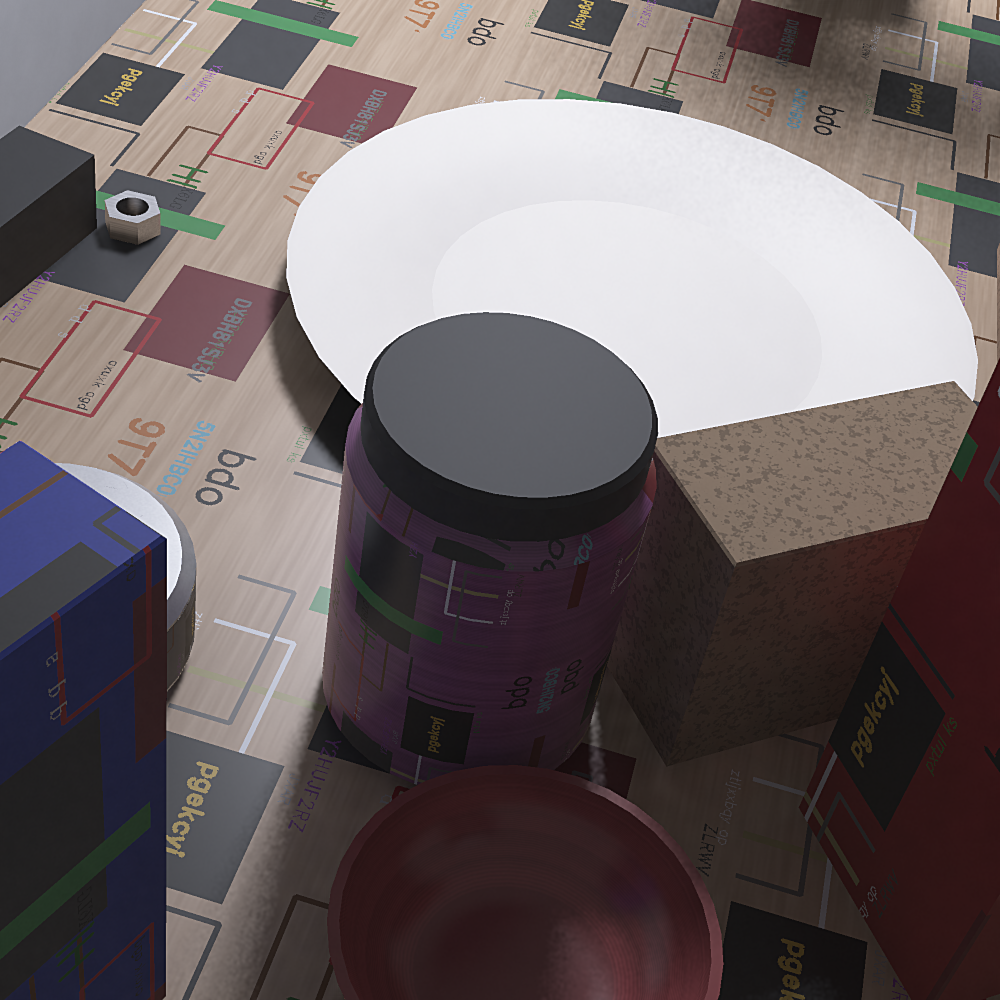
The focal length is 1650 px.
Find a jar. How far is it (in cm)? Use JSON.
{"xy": [484, 543], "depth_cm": 40.1}
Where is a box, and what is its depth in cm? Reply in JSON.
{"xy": [776, 564], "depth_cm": 43.5}
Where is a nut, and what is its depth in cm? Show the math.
Pixel: (132, 217)
Edges: (105, 217), (159, 217)
Size in pixels = 159 − 105 = 54 px
True size ≈ 2.0 cm
Depth = focal length × true size / size in pixels = 1650 × 2.0 / 54 = 61.1 cm
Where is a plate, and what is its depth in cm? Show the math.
Pixel: (628, 257)
Edges: (291, 229), (963, 308)
Size in pixels = √((963 − 291)² + (308 − 229)²) = 677 px
True size ≈ 26.3 cm
Depth = focal length × true size / size in pixels = 1650 × 26.3 / 677 = 64.1 cm
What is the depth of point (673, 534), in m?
0.456
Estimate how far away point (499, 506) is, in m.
0.391
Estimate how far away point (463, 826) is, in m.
0.446
